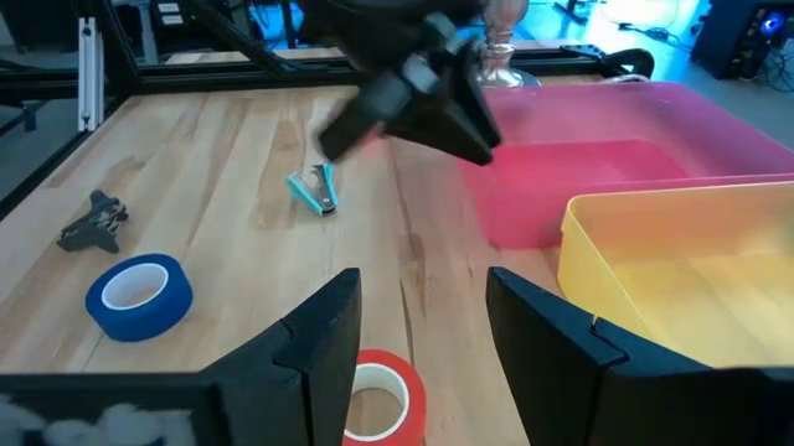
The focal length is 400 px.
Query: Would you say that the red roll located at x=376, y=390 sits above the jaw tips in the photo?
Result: no
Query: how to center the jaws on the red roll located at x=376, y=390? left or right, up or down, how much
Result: 2.2 centimeters to the left; 12.6 centimeters down
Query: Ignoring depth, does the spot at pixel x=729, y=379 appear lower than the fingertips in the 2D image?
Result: yes
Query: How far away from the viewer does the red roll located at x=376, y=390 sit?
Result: 24.5 centimeters
